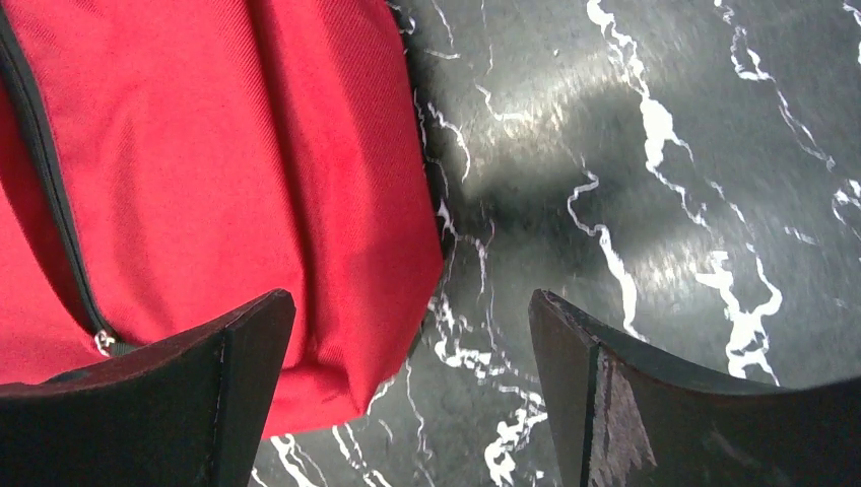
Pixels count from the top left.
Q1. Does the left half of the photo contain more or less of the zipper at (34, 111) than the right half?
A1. more

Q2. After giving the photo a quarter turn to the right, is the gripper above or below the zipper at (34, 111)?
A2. below

